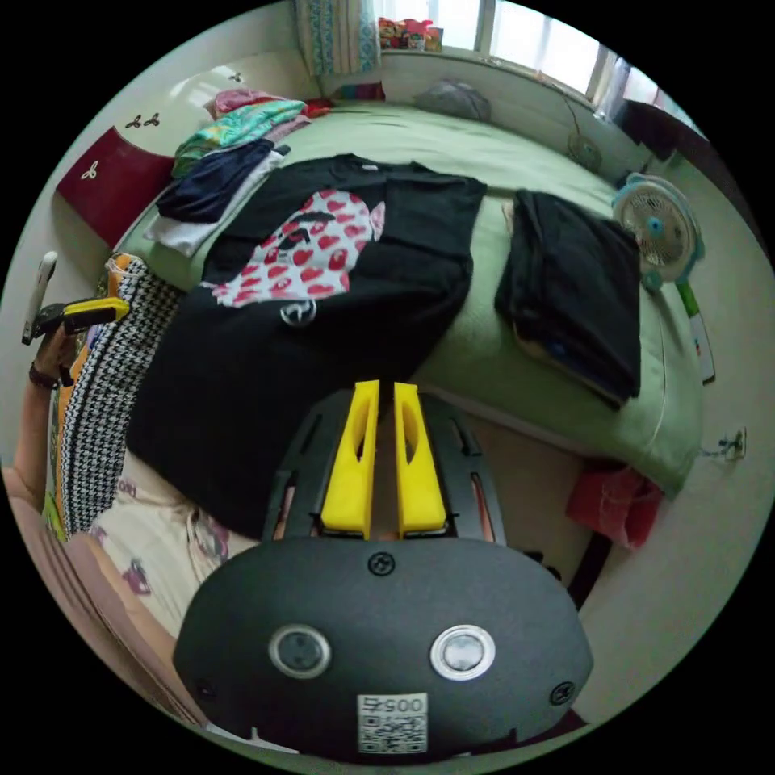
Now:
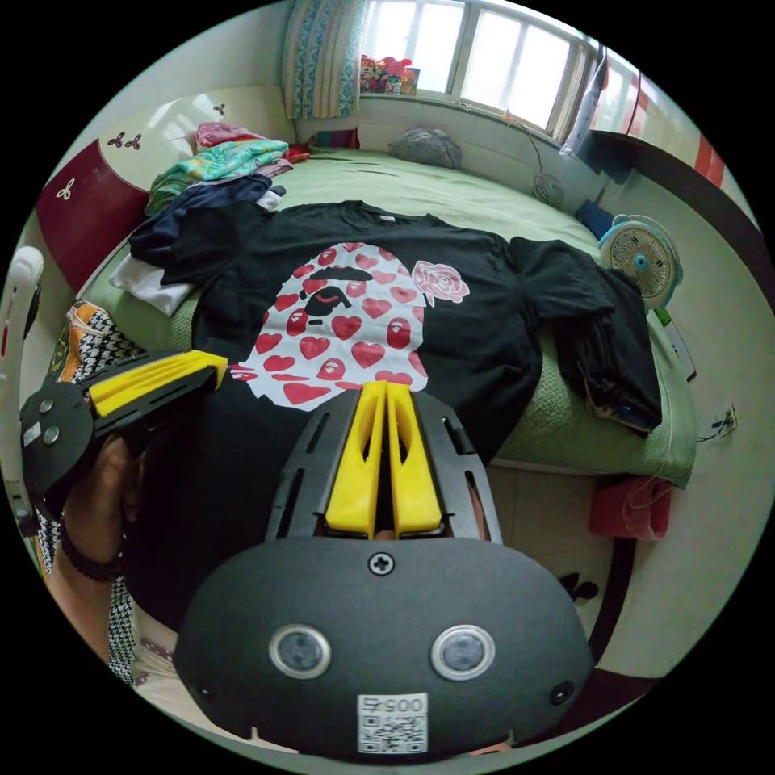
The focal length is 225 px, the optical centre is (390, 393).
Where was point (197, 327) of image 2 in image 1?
[207, 264]
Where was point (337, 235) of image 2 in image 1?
[318, 185]
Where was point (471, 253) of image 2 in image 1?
[437, 194]
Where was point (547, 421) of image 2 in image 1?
[471, 348]
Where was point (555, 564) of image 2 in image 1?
[521, 532]
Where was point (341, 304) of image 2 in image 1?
[303, 241]
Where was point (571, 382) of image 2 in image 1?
[504, 313]
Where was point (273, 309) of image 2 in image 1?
[258, 248]
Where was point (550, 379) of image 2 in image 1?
[480, 306]
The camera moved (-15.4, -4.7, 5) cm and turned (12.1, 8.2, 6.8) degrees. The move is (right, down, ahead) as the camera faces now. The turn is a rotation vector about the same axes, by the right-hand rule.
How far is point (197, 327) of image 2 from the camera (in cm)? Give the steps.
In image 1: (207, 264)
Lens distortion: too large to triangulate
Estimated depth ≈ 26.9 cm
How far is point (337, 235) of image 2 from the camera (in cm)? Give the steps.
In image 1: (318, 185)
Lens distortion: too large to triangulate
Estimated depth ≈ 35.8 cm
